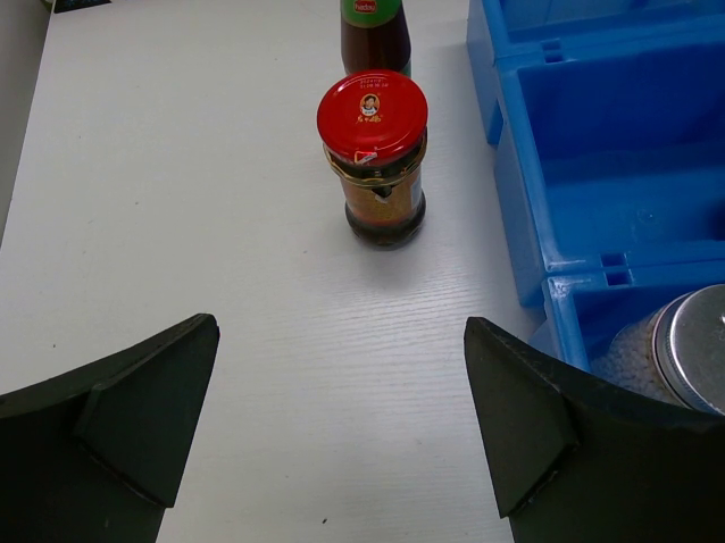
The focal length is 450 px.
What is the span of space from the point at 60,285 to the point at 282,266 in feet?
0.692

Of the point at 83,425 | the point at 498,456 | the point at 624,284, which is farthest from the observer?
the point at 624,284

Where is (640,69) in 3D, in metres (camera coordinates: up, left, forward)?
(0.132, -0.182, 0.295)

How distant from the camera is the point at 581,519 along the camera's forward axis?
75 millimetres

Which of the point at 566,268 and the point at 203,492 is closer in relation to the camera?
the point at 566,268

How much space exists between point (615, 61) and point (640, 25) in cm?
19.6

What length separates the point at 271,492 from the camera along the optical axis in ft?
1.046

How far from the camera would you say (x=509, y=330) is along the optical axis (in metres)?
0.340

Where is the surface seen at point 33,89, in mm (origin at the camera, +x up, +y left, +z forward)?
(223, 402, 533)

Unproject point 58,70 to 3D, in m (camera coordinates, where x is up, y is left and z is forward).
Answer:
(0.230, 0.349, 0.502)

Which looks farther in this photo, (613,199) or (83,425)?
(613,199)

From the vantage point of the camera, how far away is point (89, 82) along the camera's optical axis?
19.25 inches

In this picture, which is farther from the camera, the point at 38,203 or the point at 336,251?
the point at 38,203

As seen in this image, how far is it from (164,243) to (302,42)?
25.5 centimetres

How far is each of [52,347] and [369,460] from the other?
292 millimetres

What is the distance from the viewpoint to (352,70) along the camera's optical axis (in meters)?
0.333

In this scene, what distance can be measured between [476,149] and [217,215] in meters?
0.242

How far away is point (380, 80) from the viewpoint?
0.877 feet

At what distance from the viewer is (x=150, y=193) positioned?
425 millimetres

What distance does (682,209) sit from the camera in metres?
0.355

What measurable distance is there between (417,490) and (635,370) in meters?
0.172

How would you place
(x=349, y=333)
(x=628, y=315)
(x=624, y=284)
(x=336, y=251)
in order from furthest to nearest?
(x=336, y=251) > (x=349, y=333) > (x=628, y=315) > (x=624, y=284)

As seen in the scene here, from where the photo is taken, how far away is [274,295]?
1.223 ft
